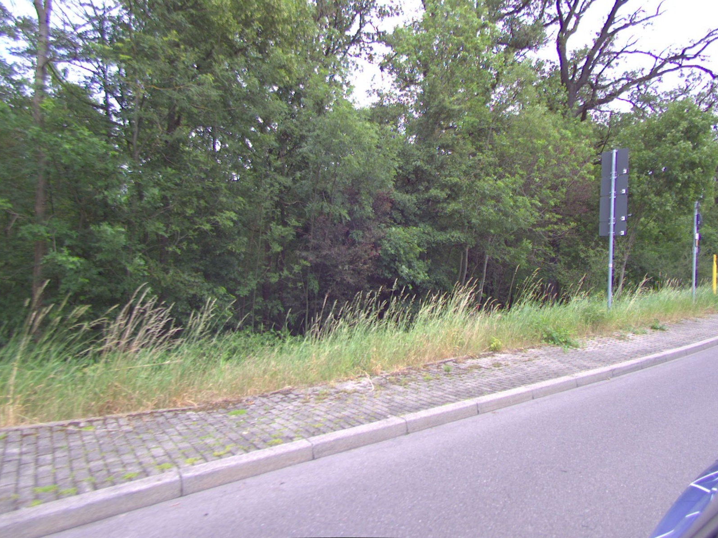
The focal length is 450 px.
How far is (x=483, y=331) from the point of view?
24.4 ft

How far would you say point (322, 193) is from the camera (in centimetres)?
1228

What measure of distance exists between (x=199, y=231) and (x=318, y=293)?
4.01 meters

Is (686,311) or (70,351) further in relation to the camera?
(686,311)

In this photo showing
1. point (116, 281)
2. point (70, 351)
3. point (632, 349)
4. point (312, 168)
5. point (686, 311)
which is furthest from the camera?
point (686, 311)

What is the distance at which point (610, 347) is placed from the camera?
26.3 ft

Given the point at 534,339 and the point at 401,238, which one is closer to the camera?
the point at 534,339

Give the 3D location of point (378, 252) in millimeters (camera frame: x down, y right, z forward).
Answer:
(-443, 555, 12537)

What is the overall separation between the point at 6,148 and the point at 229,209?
5092mm

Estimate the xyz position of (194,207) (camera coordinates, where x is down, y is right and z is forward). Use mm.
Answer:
(-1413, -3924, 10460)

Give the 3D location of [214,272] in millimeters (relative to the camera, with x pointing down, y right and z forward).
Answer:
(86, -3635, 11116)

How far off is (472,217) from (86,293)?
1066 centimetres

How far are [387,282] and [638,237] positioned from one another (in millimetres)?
13384

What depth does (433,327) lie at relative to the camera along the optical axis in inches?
272

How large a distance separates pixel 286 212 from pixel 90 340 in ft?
23.2

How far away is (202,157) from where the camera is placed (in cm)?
854

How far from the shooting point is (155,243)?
11.0 m

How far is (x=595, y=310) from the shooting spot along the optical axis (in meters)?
9.64

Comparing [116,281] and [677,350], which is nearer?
[677,350]

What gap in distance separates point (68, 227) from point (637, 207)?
22.6 meters

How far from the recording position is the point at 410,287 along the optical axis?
14618mm

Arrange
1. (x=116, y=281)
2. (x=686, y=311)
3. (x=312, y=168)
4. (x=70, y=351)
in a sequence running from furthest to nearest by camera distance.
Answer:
(x=686, y=311)
(x=312, y=168)
(x=116, y=281)
(x=70, y=351)

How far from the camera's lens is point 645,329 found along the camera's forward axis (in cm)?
999
